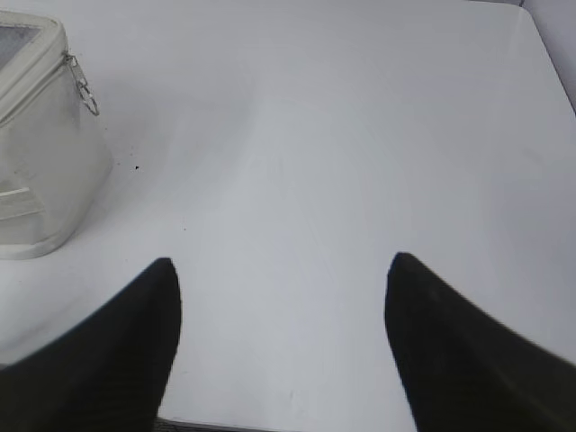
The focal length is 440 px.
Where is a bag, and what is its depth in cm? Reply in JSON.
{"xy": [40, 153], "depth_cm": 32.5}
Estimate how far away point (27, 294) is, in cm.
36.5
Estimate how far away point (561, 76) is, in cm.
56.6
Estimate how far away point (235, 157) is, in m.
0.46
